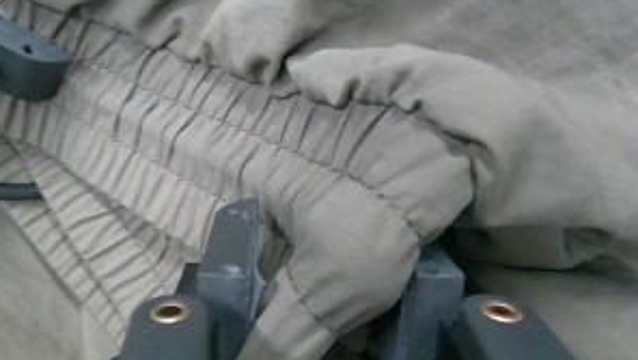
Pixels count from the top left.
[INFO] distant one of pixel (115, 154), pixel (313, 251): pixel (115, 154)
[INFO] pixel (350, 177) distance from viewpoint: 0.086 m
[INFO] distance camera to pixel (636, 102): 0.090 m
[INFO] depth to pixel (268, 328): 0.075 m
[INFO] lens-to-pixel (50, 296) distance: 0.149 m
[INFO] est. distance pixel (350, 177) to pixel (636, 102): 0.053 m
